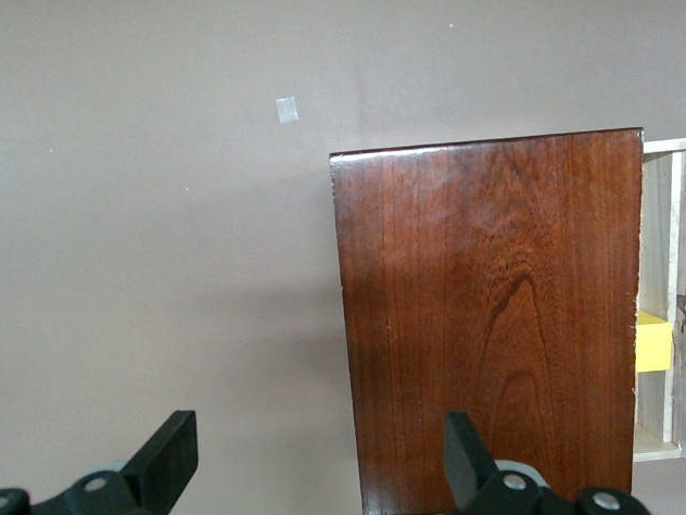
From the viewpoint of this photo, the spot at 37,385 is 60cm away.
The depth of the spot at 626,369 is 37cm.
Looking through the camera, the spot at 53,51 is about 53cm away.
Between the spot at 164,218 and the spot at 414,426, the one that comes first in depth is the spot at 414,426.
